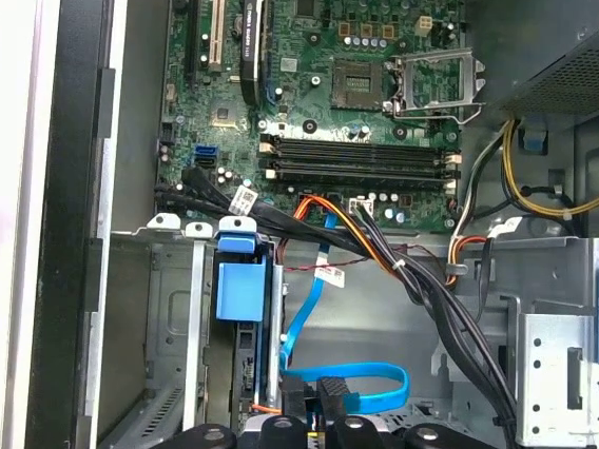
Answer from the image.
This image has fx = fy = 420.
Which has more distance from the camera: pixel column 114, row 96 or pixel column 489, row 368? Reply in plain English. Of the pair pixel column 489, row 368 and pixel column 114, row 96, the one farther out is pixel column 489, row 368.
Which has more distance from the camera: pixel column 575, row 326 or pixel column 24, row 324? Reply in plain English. Of the pair pixel column 24, row 324 and pixel column 575, row 326, the one farther out is pixel column 24, row 324.
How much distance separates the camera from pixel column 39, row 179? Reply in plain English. The range from the camera to pixel column 39, row 179 is 13.5 inches.
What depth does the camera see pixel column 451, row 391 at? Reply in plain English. In camera coordinates, pixel column 451, row 391 has a depth of 13.8 inches.
